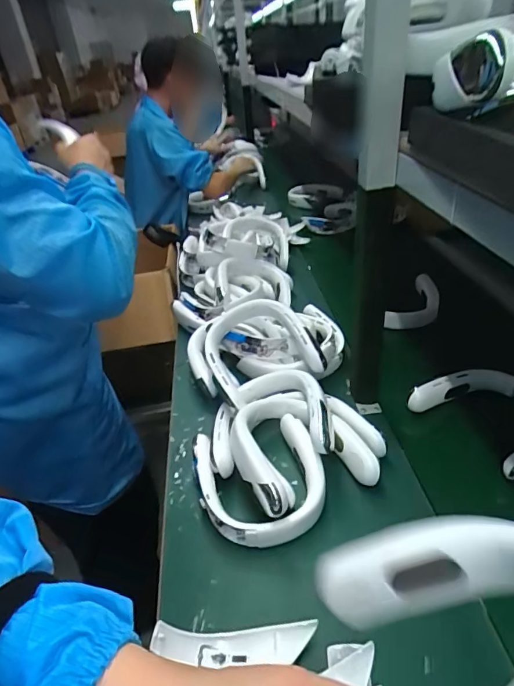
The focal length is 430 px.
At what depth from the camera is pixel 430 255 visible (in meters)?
1.296

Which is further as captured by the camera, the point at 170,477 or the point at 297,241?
the point at 297,241

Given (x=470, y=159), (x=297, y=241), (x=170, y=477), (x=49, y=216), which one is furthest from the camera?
(x=297, y=241)

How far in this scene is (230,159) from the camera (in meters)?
2.035

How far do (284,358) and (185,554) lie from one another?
40.1cm

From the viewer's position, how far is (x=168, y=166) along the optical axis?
5.028 ft

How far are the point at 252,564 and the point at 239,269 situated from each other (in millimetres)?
809

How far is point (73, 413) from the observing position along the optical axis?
77.5cm

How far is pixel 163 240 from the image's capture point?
1397 mm

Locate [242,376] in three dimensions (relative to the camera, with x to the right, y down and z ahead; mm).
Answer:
(-31, 71, 907)

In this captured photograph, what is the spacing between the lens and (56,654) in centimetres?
22.0

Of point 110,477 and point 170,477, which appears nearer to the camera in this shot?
point 170,477

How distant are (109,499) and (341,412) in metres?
0.519

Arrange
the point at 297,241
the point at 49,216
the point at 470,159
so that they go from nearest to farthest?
the point at 470,159 → the point at 49,216 → the point at 297,241

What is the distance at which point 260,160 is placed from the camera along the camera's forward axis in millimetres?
2030

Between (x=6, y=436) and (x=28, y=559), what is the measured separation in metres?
0.517

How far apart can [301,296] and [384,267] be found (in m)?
0.341

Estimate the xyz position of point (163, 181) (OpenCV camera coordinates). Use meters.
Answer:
(-0.366, -0.633, 1.701)

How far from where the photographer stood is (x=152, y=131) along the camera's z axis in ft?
5.126

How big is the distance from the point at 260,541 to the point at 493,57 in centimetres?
58.6

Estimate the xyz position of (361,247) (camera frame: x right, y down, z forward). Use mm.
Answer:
(354, -325, 1472)

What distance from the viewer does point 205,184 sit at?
1589mm

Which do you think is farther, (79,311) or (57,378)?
(57,378)
